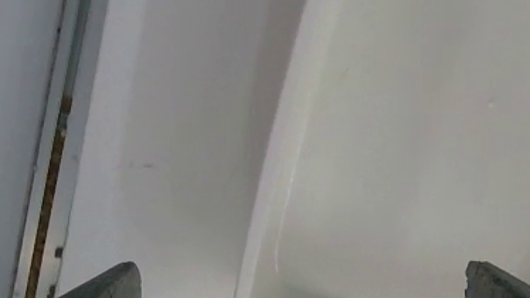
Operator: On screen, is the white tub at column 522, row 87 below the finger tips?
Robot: No.
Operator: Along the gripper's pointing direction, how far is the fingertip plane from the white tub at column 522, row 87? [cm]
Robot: Approx. 25.8cm.
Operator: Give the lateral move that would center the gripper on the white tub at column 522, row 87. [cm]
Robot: Right by 16.7cm.
